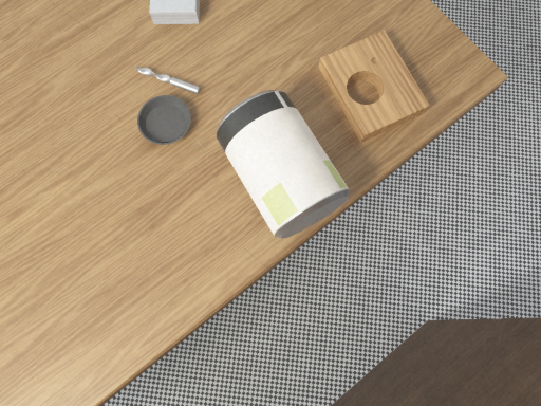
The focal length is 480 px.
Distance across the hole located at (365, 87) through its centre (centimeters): 4
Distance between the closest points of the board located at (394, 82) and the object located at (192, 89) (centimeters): 12
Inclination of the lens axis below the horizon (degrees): 76
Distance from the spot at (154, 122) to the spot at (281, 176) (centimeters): 16
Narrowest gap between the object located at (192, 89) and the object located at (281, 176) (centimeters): 6
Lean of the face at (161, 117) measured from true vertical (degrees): 90
